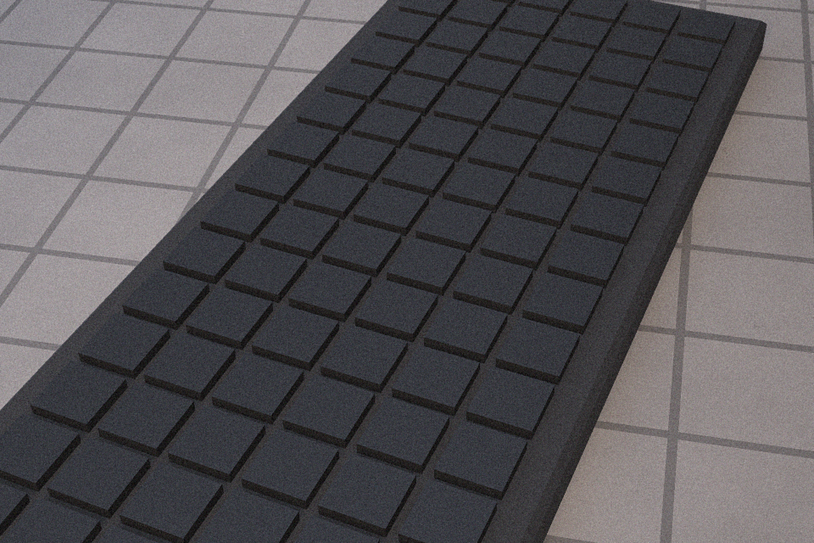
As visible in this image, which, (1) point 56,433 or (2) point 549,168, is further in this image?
(2) point 549,168

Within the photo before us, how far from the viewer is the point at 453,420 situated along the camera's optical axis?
287mm

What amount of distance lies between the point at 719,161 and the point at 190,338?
0.180 meters

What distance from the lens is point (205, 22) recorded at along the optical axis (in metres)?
0.463

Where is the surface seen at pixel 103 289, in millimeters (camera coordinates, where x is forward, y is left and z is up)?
(346, 85, -5)

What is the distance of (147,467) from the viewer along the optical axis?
0.277 m

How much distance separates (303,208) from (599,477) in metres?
0.116

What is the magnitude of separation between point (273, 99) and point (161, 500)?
188mm

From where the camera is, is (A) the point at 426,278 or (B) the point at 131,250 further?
(B) the point at 131,250

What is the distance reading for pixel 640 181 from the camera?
1.153ft

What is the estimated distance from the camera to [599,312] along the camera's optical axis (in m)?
0.314

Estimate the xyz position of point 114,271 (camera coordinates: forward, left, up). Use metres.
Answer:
(0.352, 0.084, 0.000)

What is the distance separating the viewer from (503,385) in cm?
29.1

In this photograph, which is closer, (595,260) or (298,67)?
(595,260)

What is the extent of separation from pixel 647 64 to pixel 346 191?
0.116m

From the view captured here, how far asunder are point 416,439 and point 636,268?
85mm

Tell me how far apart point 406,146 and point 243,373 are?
0.107m

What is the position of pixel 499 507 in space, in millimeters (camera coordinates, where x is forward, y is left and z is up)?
(267, -20, -51)

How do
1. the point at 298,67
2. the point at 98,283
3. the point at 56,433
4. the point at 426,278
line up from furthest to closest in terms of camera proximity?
the point at 298,67, the point at 98,283, the point at 426,278, the point at 56,433

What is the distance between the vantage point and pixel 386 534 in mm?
261

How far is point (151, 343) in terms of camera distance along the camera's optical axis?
0.304 meters

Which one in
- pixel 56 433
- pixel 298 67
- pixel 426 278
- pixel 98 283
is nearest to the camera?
pixel 56 433

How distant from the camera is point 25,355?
326 mm
